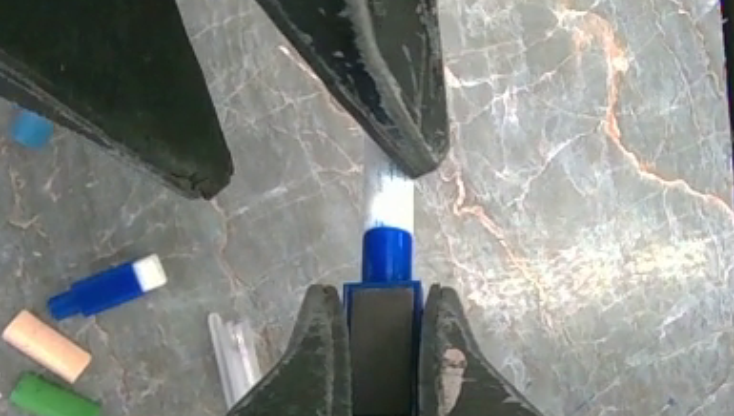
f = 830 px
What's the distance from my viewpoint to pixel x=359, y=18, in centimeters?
10.4
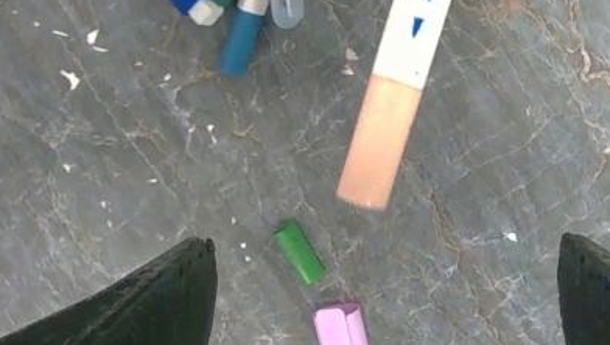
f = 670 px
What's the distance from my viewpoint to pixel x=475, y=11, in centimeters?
28.1
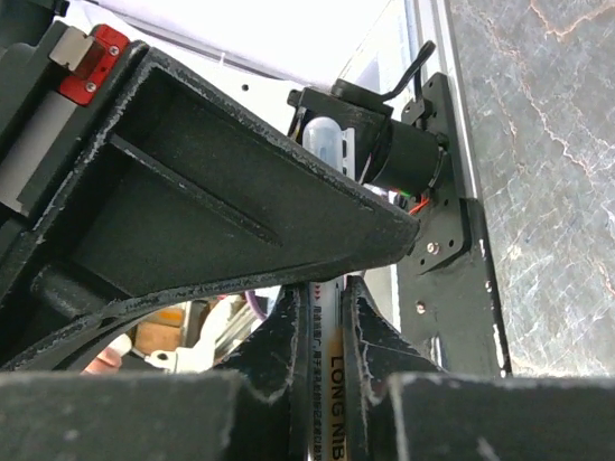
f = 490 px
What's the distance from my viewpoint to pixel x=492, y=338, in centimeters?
33.7
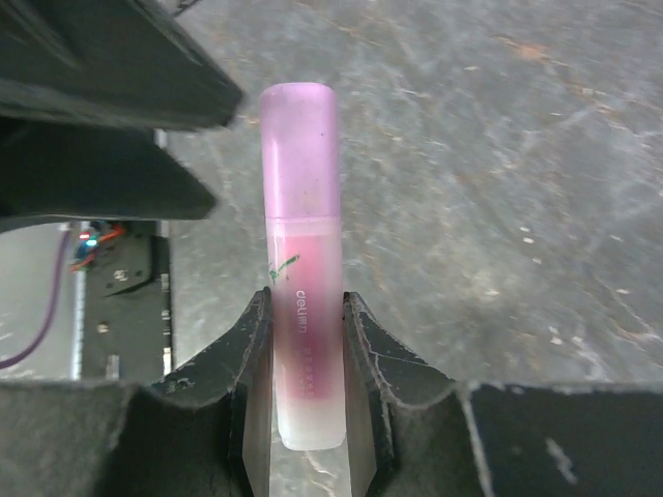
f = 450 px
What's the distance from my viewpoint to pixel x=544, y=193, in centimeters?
27.8
